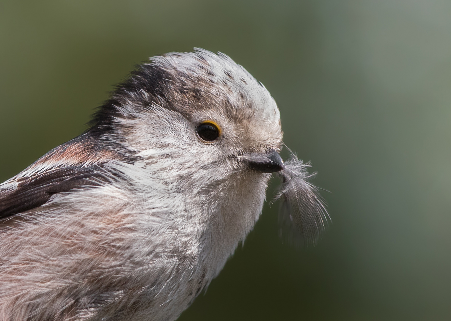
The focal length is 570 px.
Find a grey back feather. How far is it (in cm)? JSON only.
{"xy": [300, 205], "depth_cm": 9.6}
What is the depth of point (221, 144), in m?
0.089
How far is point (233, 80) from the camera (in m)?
0.092
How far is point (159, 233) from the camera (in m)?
0.081
